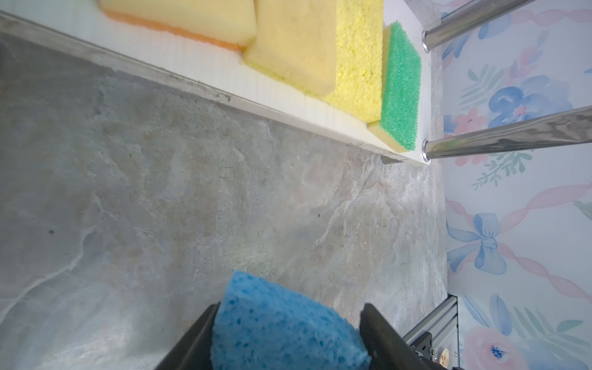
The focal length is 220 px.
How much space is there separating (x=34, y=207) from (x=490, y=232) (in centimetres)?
79.4

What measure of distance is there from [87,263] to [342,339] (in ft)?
0.537

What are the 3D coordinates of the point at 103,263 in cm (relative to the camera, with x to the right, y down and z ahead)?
(-13.0, 5.0, 14.1)

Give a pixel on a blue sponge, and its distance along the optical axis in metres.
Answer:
(281,327), 0.079 metres

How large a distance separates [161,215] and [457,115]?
76.5 centimetres

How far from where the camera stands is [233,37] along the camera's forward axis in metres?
0.125

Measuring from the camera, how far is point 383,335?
0.237 ft

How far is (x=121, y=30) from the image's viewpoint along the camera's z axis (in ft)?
0.338

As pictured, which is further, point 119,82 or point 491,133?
point 491,133

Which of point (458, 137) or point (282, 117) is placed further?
point (458, 137)

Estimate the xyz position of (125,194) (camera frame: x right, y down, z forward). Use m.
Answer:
(-0.122, 0.007, 0.151)

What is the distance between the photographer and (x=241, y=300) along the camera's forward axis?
0.079m

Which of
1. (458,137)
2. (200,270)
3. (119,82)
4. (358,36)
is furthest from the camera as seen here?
(458,137)

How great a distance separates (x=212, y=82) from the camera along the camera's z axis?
0.130m

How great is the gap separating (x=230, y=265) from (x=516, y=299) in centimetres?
69.7

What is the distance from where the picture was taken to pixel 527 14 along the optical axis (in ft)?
1.775

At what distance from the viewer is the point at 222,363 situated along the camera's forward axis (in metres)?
0.078

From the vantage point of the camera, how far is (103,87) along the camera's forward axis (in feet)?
0.482
